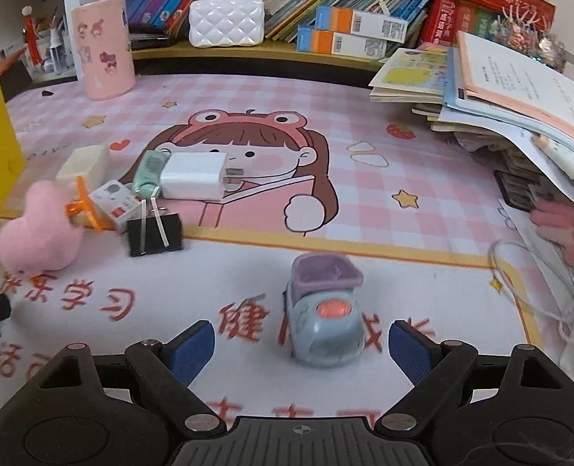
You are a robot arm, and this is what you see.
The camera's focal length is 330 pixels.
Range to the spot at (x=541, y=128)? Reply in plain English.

The camera is 243 millimetres from the spot at (x=541, y=128).

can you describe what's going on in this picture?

a black gripper is reaching over a table covered with a pink and white cartoon mat, with a small purple-topped container between its fingers. a few small items are grouped on the left, including something pink and a black clip. books, boxes and a stack of papers sit towards the back.

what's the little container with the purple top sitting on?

it's sitting on the pink and white patterned mat.

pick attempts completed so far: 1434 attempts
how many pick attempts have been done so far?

1434 attempts

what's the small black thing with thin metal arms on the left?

a binder clip

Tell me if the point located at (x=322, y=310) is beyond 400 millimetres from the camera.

no

